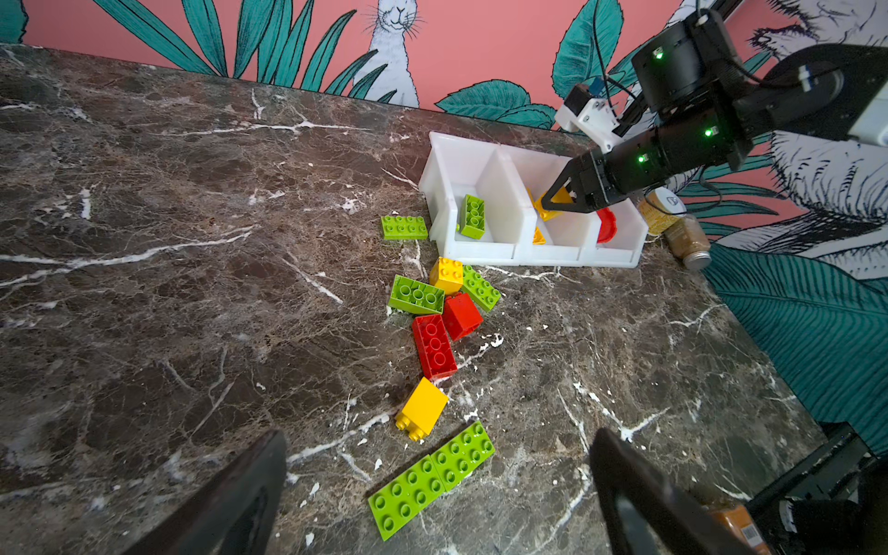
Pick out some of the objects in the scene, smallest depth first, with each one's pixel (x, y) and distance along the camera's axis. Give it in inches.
green toy brick: [396, 504], 10.5 in
yellow toy brick: [425, 405], 11.7 in
green toy brick: [466, 451], 12.1 in
red toy brick: [437, 359], 13.5 in
red toy brick: [461, 316], 14.3 in
green toy brick: [412, 296], 14.5 in
yellow toy brick: [447, 274], 14.8 in
green toy brick: [480, 290], 16.4 in
green toy brick: [398, 227], 16.8 in
green toy brick: [471, 222], 18.1 in
white divided box: [501, 175], 18.5 in
glass jar: [686, 239], 24.8 in

